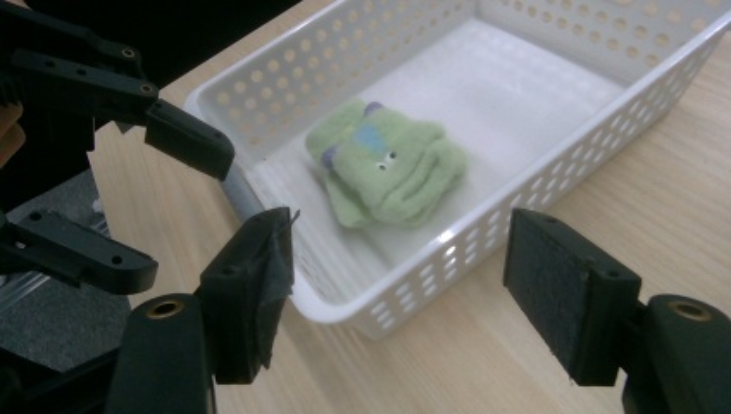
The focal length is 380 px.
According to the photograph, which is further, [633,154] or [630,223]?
[633,154]

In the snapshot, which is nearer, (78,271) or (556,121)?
(78,271)

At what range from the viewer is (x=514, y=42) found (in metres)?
0.33

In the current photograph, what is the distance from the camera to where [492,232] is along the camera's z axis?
20.2cm

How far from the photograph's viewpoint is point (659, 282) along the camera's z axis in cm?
20.4

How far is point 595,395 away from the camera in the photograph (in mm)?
184

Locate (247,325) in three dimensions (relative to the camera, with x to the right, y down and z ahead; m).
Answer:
(-0.020, 0.020, 0.065)

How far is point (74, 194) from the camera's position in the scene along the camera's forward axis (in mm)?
1448

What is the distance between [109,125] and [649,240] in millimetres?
515

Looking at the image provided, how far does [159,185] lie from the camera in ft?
1.15

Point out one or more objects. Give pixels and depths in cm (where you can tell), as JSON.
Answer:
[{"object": "basket wall", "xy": [552, 173]}, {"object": "toy", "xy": [388, 159], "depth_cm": 24.4}]

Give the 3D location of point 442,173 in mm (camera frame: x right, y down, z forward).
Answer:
(47, -20, 225)

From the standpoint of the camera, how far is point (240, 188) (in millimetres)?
207

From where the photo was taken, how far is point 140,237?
0.32 m

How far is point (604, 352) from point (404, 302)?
0.434 ft

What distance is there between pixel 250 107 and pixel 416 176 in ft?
0.50

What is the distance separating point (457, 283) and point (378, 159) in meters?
0.09

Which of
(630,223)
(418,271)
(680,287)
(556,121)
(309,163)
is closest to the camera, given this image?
(418,271)
